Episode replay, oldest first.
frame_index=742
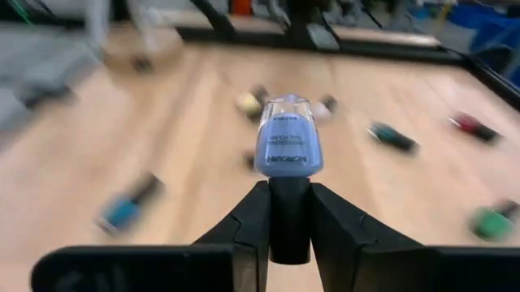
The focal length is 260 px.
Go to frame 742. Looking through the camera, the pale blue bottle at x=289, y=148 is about 9.5 centimetres away.
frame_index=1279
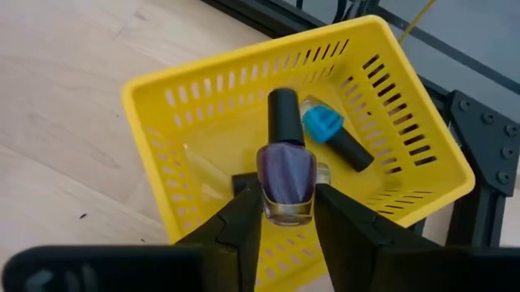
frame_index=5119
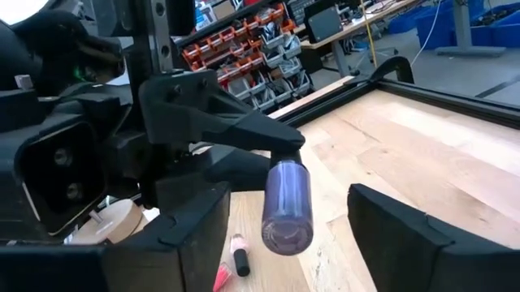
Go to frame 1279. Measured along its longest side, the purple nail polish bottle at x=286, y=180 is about 5.2 centimetres.
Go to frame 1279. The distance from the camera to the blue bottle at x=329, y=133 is 17.4 centimetres.
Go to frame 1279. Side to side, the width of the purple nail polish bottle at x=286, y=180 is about 2.2 centimetres.
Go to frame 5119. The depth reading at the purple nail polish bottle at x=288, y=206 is 8.5 centimetres.
